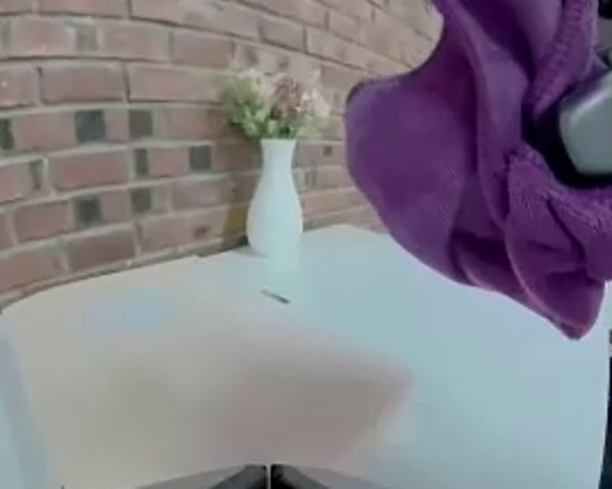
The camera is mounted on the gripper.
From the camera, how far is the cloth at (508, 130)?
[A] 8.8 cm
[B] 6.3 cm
A
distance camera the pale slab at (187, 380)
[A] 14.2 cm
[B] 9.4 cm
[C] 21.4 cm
C
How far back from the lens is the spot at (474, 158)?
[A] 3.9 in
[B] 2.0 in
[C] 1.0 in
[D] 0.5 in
A
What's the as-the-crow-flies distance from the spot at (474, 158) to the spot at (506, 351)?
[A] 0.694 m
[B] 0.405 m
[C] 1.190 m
B
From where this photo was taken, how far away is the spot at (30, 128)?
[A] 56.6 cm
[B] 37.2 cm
B
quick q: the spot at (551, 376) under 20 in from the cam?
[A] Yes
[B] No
A
